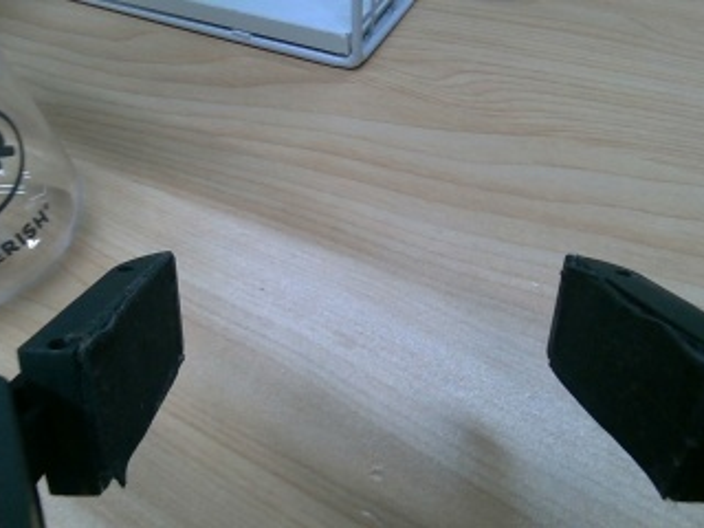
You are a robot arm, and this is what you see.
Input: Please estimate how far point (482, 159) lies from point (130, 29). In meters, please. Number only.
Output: 0.186
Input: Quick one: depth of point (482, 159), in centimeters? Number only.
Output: 17.6
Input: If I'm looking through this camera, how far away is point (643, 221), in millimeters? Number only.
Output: 159
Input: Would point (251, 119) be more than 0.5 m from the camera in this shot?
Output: No.
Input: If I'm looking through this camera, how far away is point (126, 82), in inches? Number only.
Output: 8.2
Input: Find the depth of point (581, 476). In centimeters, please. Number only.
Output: 11.5
